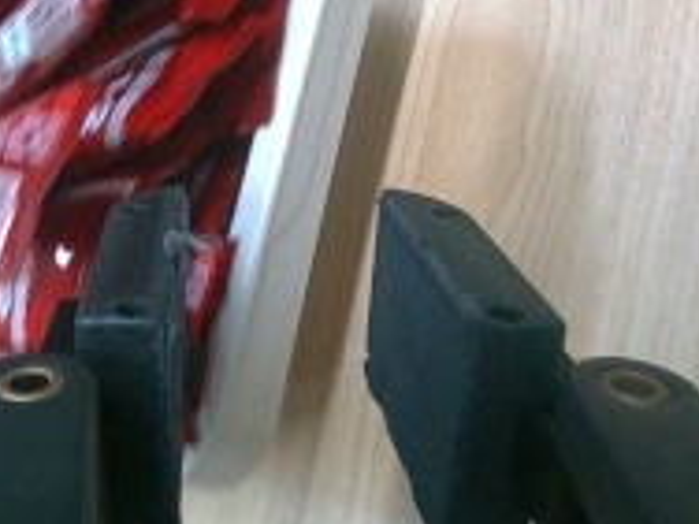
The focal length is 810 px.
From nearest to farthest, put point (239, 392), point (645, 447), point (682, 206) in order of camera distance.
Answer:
1. point (645, 447)
2. point (239, 392)
3. point (682, 206)

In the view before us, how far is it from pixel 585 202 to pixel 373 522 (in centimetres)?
7.5

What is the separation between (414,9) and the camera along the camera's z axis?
0.20 m

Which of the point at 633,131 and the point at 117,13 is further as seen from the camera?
the point at 633,131

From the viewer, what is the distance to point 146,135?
0.419ft

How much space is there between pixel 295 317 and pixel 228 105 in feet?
0.12

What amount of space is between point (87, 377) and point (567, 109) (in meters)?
0.13

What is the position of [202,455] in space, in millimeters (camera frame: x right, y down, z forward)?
(-23, 30, 122)

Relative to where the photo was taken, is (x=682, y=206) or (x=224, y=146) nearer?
(x=224, y=146)

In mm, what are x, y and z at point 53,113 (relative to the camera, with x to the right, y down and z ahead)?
(-49, -25, 129)

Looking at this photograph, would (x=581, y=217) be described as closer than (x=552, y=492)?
No

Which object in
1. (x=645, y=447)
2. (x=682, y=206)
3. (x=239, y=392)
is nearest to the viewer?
(x=645, y=447)

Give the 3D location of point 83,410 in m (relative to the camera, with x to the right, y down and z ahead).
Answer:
(-0.022, 0.012, 0.065)

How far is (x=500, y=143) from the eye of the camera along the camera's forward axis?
6.96 inches

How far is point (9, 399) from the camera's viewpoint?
0.215 feet

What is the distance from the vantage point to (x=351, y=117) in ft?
0.65

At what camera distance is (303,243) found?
13.9 centimetres

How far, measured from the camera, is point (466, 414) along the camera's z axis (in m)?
0.08

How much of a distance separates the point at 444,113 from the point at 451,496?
0.12 meters

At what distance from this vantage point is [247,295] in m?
0.13

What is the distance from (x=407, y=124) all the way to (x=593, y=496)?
131mm

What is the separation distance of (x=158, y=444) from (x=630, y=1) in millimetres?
140

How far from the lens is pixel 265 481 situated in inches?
6.99
